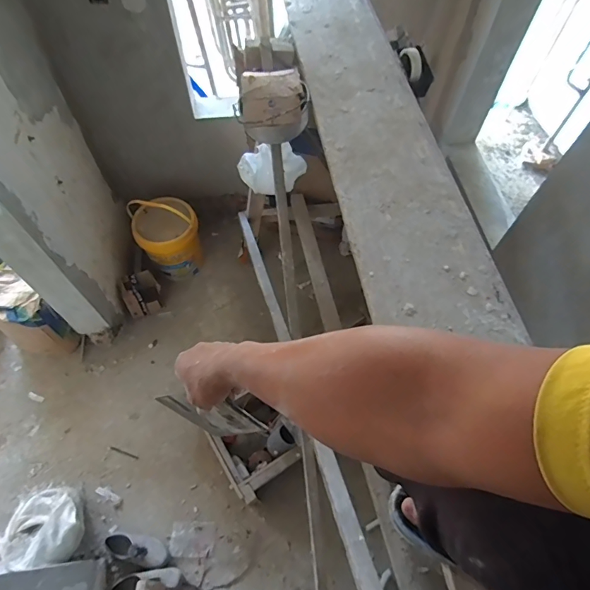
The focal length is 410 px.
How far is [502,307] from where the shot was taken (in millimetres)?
773

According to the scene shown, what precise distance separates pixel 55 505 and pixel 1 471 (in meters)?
0.45

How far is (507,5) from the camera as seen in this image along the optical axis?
1465 mm

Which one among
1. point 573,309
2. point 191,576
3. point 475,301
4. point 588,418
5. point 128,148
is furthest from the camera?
point 128,148

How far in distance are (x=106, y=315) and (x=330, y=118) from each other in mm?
1458

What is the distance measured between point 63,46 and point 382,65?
1.27 m

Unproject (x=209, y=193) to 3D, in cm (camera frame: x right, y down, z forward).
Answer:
(-49.8, -59.7, 239.2)

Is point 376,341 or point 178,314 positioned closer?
point 376,341

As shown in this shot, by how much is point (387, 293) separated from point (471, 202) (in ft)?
3.70

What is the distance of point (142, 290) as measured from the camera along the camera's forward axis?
2.12 metres

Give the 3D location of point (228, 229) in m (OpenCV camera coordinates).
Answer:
(-0.409, -0.400, 2.505)

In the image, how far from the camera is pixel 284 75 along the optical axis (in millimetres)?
1105

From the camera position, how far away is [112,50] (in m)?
1.67

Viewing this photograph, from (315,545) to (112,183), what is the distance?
191.7 cm

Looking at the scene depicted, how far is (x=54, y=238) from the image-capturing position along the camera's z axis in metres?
1.51

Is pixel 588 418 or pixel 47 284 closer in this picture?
pixel 588 418

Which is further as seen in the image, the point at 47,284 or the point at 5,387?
the point at 5,387

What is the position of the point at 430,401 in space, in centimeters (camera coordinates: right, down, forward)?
(7.4, 5.9, 22.5)

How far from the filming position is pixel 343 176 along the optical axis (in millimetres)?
950

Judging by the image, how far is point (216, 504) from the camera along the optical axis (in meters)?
1.81

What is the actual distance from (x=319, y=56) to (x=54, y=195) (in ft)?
3.55

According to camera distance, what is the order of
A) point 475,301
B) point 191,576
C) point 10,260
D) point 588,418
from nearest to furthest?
1. point 588,418
2. point 475,301
3. point 10,260
4. point 191,576

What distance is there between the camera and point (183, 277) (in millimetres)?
2321
